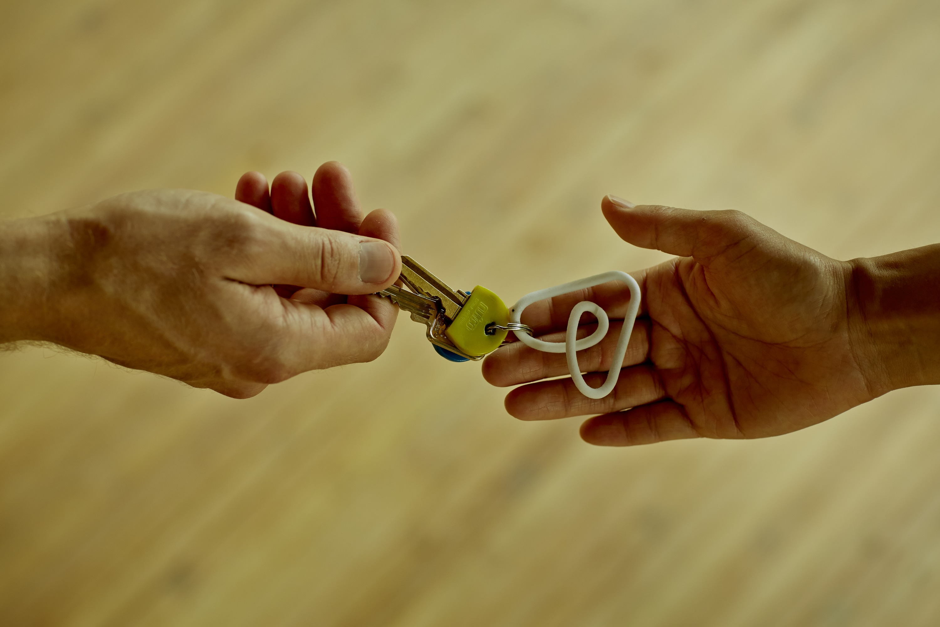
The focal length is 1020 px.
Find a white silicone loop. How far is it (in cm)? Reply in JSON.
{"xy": [573, 328], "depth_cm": 45.9}
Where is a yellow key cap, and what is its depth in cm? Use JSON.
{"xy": [478, 322], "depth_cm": 47.2}
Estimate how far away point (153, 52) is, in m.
0.680
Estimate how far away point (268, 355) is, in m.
0.430
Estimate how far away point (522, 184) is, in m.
0.658
